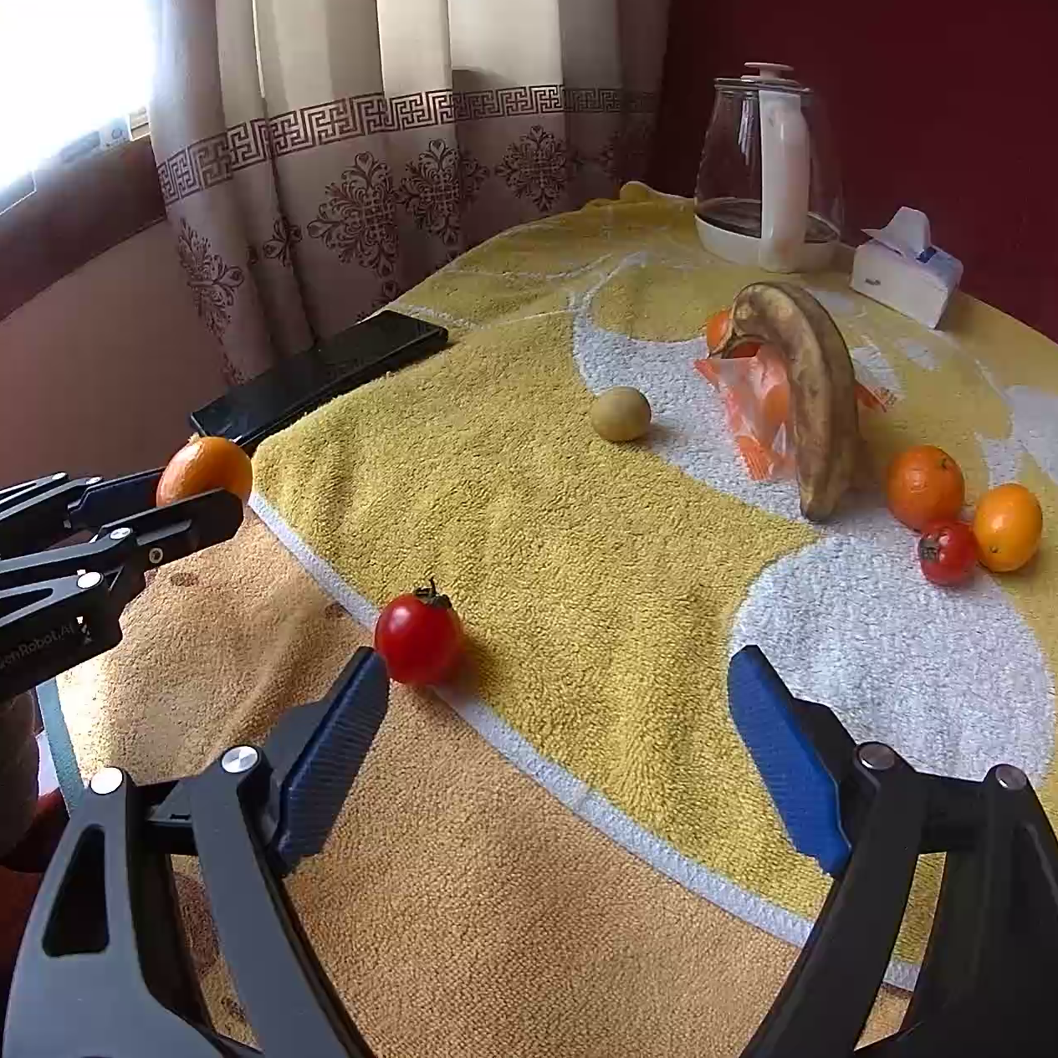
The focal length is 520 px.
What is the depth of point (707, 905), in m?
0.108
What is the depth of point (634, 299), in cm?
34.4
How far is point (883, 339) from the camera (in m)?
0.297
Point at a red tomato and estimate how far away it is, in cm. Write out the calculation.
Location: (417, 633)
Endpoints: (398, 596), (441, 681)
Size in the image = sqrt((441 - 398)**2 + (681 - 596)**2) = 95 px
Real size ~ 2.9 cm
Distance = focal length * real size / size in the image = 520 * 2.9 / 95 = 15.9 cm
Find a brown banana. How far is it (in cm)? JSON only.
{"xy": [779, 316], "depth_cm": 19.4}
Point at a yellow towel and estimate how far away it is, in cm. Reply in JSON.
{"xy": [608, 576], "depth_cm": 18.5}
